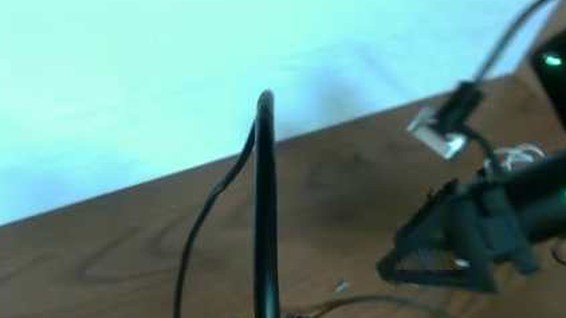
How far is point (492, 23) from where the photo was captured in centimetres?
76.4

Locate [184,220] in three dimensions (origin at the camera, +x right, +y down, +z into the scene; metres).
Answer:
(-0.130, 0.081, 0.566)

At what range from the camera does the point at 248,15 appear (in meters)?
0.49

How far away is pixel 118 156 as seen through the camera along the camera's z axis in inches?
21.35

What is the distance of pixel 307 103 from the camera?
661mm

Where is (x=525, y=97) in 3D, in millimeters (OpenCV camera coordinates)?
(476, -120, 876)

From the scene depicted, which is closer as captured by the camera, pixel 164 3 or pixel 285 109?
pixel 164 3

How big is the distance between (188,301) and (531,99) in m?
0.76

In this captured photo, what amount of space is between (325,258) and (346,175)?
0.15 metres

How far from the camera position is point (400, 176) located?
2.228ft

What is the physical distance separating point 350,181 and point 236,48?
0.866ft

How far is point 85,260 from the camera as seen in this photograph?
506 millimetres

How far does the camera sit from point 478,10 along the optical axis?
28.02 inches

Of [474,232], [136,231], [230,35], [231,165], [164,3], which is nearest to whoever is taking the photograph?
[474,232]

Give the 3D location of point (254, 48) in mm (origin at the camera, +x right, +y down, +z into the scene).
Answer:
(-35, -131, 533)

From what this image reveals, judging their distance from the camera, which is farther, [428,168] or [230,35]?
[428,168]

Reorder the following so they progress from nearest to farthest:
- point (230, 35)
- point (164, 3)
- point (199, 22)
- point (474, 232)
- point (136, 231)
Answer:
1. point (474, 232)
2. point (164, 3)
3. point (199, 22)
4. point (230, 35)
5. point (136, 231)

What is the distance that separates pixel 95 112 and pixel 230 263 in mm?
236

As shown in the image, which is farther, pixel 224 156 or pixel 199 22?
pixel 224 156

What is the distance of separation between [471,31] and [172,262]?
0.60 m

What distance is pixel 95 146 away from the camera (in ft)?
1.69

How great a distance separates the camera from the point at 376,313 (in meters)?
0.52

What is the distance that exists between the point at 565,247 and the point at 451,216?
0.47 metres
